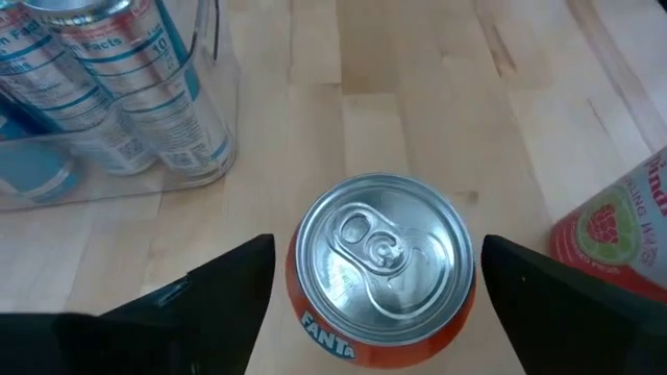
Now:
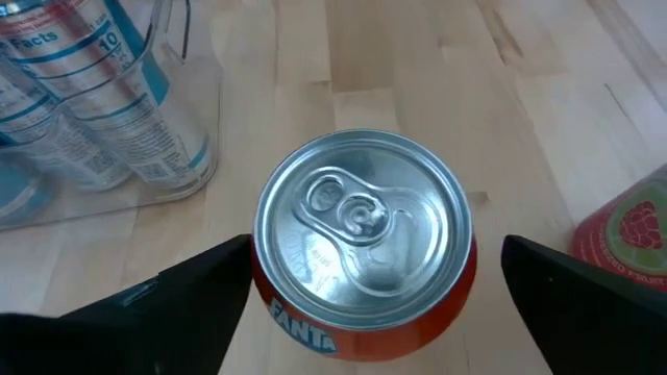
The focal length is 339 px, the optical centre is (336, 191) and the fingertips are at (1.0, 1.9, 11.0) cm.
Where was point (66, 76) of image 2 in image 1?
[122, 75]
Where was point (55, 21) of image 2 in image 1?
[121, 29]
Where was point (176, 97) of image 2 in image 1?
[207, 94]
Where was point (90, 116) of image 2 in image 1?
[134, 109]
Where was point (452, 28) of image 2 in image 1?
[454, 40]
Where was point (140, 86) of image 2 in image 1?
[180, 85]
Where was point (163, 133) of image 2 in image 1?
[193, 126]
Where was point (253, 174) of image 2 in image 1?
[268, 167]
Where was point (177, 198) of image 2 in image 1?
[199, 185]
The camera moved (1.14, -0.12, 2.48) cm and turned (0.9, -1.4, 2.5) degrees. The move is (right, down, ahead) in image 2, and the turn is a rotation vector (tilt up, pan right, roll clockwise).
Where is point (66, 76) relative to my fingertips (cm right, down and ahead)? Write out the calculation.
Same point in image 1: (122, 75)
Lens distortion: small
Corrected for the turn = (122, 75) rotated by (-0.9, 1.4, -2.5) degrees = (130, 92)
Shift in x = 130 - 66 = 64 px
Pixels from centre = 130 - 336 = -206 px
Depth = (focal length * move right - pixels from centre * move ahead) / shift = (339 * 1.14 - (-206) * 2.48) / 64 = (386.46 - (-510.88)) / 64 = 897.34 / 64 = 14.0 cm
Right of the camera ~ -11.3 cm
Down from the camera ~ -4.8 cm
Offset = (right, down, depth) - fingertips = (-11.3, -4.8, 14.0) - (1.0, 1.9, 11.0) = (-12.3, -6.7, 3.0) cm
Would the fingertips close on that exact spot? no
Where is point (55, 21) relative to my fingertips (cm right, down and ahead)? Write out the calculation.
Same point in image 1: (121, 29)
Lens distortion: small
Corrected for the turn = (121, 29) rotated by (-0.9, 1.4, -2.5) degrees = (127, 47)
Shift in x = 127 - 55 = 72 px
Pixels from centre = 127 - 336 = -209 px
Depth = (focal length * move right - pixels from centre * move ahead) / shift = (339 * 1.14 - (-209) * 2.48) / 72 = (386.46 - (-518.32)) / 72 = 904.78 / 72 = 12.6 cm
Right of the camera ~ -10.6 cm
Down from the camera ~ -6.4 cm
Offset = (right, down, depth) - fingertips = (-10.6, -6.4, 12.6) - (1.0, 1.9, 11.0) = (-11.6, -8.3, 1.6) cm
Would the fingertips close on that exact spot? no
